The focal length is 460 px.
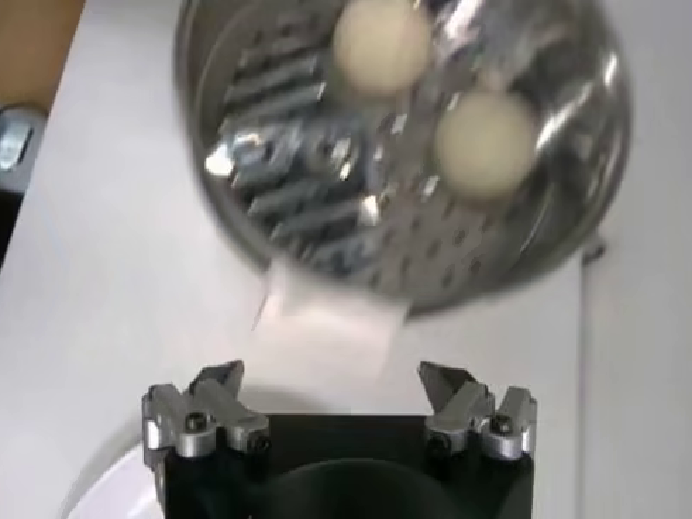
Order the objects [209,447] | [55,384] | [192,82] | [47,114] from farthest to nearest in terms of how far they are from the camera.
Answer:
[47,114] > [55,384] > [192,82] > [209,447]

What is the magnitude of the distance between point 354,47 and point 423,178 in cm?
11.0

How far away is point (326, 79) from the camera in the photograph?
0.363 m

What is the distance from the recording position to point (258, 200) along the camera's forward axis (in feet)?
1.097

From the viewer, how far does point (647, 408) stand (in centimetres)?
50.4

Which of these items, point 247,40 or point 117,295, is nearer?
point 247,40

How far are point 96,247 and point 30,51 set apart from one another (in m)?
1.164

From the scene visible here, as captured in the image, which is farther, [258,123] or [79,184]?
[79,184]

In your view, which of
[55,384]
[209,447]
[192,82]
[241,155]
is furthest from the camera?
[55,384]

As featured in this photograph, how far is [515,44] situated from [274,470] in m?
0.364

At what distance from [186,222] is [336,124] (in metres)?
0.194

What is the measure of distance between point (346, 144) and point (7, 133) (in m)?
1.015

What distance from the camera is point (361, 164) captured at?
35.4 centimetres

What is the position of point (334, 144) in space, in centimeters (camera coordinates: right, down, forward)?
(-0.9, -8.8, 35.3)

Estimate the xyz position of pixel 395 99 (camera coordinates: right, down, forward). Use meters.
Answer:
(0.038, -0.125, 0.365)

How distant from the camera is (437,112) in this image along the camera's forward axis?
1.210ft

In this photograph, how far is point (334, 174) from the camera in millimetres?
349

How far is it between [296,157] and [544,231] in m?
0.183

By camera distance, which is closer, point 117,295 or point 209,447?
point 209,447

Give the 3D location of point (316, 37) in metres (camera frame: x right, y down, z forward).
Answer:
(-0.025, -0.178, 0.369)

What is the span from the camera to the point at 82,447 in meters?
0.395

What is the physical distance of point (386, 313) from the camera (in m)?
0.269

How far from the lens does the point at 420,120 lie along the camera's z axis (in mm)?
366
